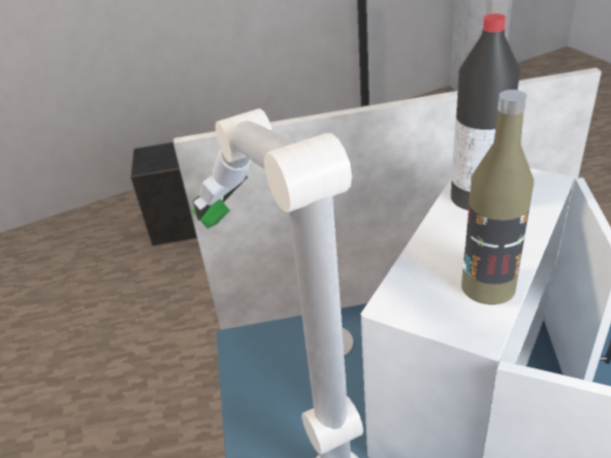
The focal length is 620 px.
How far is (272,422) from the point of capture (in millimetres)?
1170

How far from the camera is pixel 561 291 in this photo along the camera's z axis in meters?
1.190

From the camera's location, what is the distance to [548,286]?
125.7 cm

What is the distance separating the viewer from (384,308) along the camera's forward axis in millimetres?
886

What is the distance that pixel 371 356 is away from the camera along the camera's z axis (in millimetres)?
922

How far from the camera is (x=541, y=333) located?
1.289 meters

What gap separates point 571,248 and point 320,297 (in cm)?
59.5

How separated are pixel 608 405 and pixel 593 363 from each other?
1.080 feet

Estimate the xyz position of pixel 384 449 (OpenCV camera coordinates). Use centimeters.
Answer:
(13.5, 37.8, 105.3)

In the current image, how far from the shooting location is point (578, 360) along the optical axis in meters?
1.110

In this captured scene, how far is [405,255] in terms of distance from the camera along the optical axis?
97.5 cm

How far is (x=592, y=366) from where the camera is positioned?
106.2cm

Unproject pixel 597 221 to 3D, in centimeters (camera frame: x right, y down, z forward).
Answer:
(46.6, -1.2, 100.3)

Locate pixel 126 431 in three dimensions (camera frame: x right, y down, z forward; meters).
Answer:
(-0.680, 0.771, 2.298)
